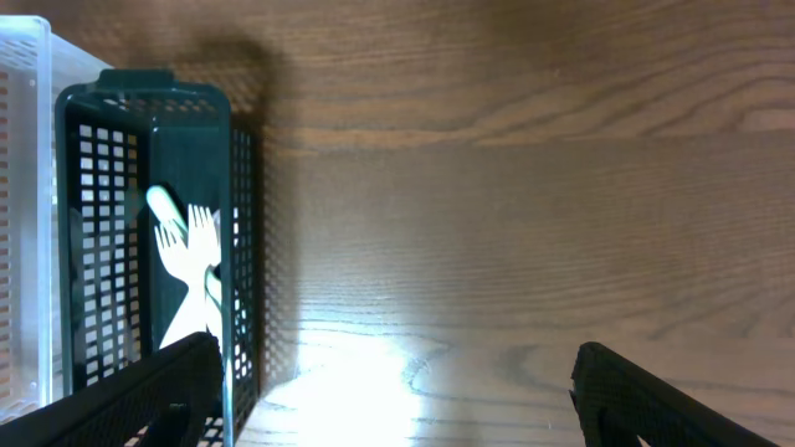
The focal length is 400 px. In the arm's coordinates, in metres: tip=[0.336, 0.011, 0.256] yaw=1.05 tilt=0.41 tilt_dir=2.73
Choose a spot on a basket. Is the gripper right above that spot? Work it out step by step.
Basket: at (147, 134)
Where the gripper would land: (410, 254)
Gap right in the image ≈ -0.238 m
Gap up in the image ≈ 0.108 m
Image right, in the arm's axes = (cos(yaw), sin(yaw)) = (cos(1.05), sin(1.05)) = (0.498, 0.867)
Image up, in the arm's axes = (-sin(yaw), cos(yaw)) = (-0.867, 0.498)
Move = gap right × image right + gap up × image up = -0.238 × (0.498, 0.867) + 0.108 × (-0.867, 0.498) = (-0.212, -0.153) m
New position = tip + move = (0.336, 0.011) + (-0.212, -0.153) = (0.124, -0.142) m
Length of the move = √((-0.212)² + (-0.153)²) = 0.261 m
Lined up (within 0.02 m)? 0.261 ≥ 0.02, so no
